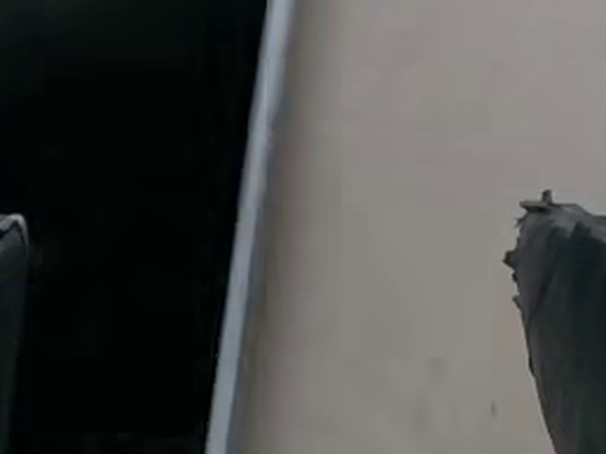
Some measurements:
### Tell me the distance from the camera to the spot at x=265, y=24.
125 millimetres

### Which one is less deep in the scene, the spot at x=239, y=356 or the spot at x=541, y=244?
The spot at x=541, y=244

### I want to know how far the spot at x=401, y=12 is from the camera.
128 millimetres

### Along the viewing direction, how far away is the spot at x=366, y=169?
123 millimetres

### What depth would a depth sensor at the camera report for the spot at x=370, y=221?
122 millimetres

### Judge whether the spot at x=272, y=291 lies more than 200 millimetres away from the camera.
No

